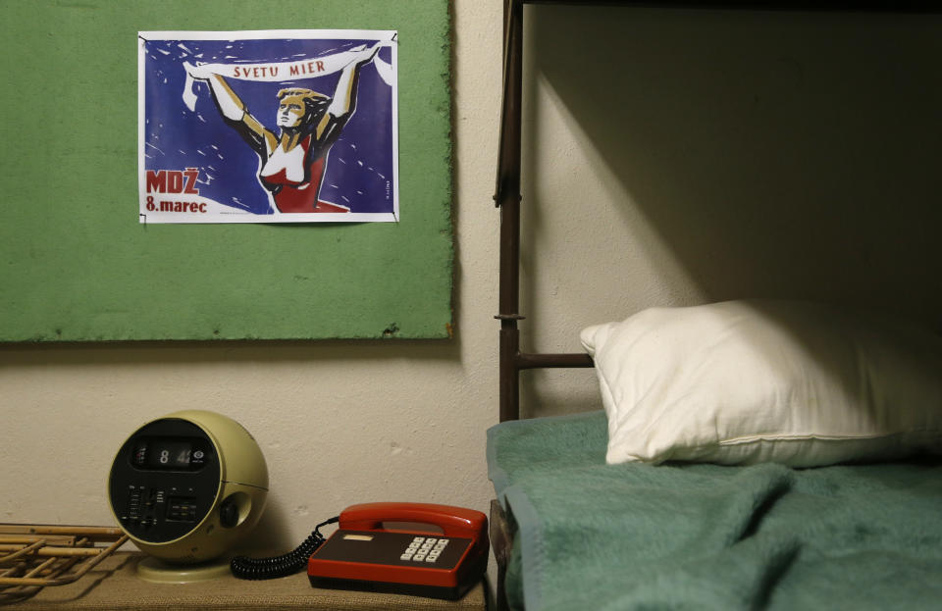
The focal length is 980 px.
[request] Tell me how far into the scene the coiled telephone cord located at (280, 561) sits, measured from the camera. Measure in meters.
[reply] around 1.42 meters
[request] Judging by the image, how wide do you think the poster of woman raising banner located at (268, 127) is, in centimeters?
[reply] around 42 centimeters
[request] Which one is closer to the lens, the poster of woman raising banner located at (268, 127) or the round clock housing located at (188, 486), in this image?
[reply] the round clock housing
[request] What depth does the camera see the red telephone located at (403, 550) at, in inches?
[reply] around 53 inches
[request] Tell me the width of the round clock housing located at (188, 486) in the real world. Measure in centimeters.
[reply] around 23 centimeters
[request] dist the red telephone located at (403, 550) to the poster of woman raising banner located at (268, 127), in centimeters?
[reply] around 73 centimeters
